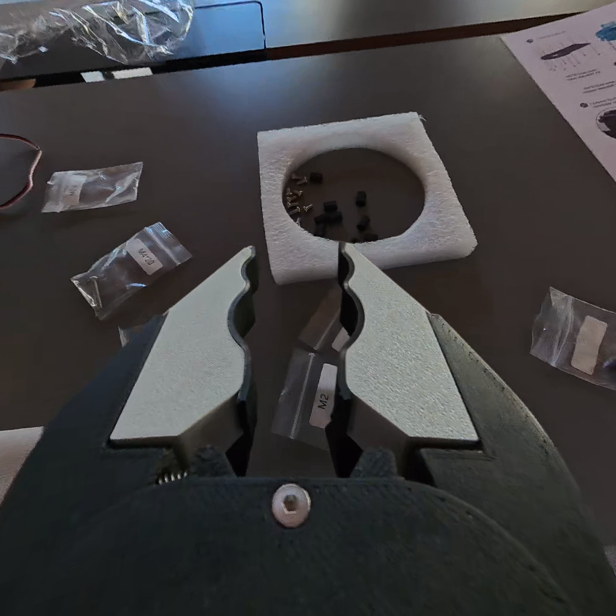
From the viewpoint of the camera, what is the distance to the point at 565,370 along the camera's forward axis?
0.17 m

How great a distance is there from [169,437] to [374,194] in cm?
19.2

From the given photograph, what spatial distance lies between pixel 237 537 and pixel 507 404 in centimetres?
5.8

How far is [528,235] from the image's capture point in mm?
196

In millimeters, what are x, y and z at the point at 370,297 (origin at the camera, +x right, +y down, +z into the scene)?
(19, -4, 101)

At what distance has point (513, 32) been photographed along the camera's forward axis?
29.3 centimetres

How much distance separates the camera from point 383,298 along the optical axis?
0.331ft

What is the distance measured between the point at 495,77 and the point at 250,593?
1.143ft

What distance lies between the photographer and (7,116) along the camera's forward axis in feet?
0.84

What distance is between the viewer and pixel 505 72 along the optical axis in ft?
0.84

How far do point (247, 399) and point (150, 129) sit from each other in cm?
26.1

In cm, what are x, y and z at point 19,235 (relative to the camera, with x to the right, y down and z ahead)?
(-19.2, -4.9, 20.9)

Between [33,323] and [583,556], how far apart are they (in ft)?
0.78

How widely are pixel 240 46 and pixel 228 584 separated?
0.38 metres

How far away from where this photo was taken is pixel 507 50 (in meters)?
0.27

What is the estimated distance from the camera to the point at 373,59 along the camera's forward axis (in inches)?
10.68

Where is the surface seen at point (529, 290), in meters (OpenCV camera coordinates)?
(0.122, -0.011, 0.183)

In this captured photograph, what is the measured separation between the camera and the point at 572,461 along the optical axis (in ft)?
0.50
